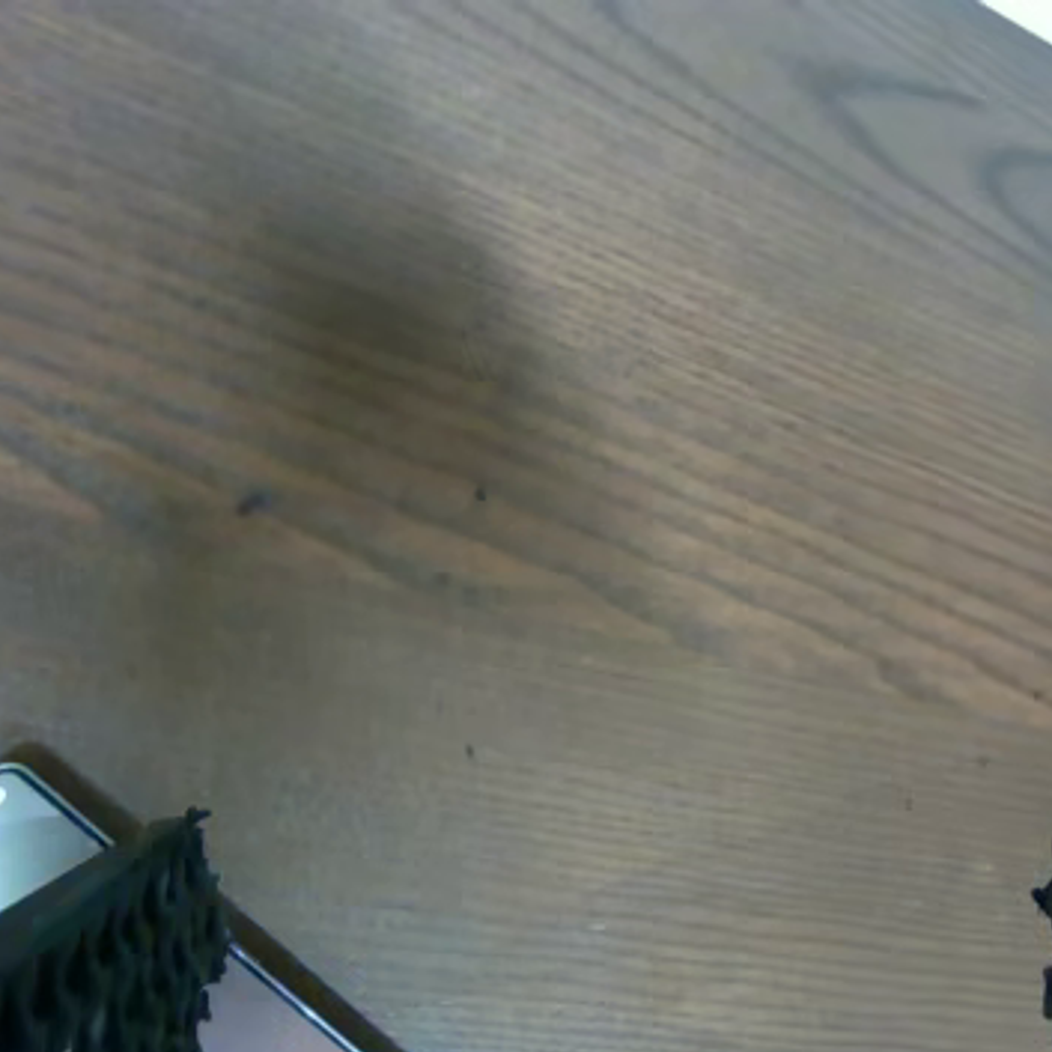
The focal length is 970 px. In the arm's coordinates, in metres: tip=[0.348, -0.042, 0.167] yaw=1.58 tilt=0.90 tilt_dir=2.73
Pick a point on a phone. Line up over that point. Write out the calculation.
Phone: pixel (7, 838)
Where the gripper would land: (336, 873)
Gap right in the picture ~ -0.072 m
Gap up in the picture ~ 0.006 m
Picture right, in the arm's axes = (cos(yaw), sin(yaw)) = (cos(1.58), sin(1.58)) = (-0.009, 1.000)
Picture up, in the arm's axes = (-sin(yaw), cos(yaw)) = (-1.000, -0.009)
Move = gap right * picture right + gap up * picture up = -0.072 * (-0.009, 1.000) + 0.006 * (-1.000, -0.009) = (-0.005, -0.072) m
Goal = tip + move = (0.348, -0.042) + (-0.005, -0.072) = (0.343, -0.114) m
Distance to move = sqrt((-0.005)**2 + (-0.072)**2) = 0.072 m
Lined up before moving (within 0.02 m)? 0.072 >= 0.02, so no
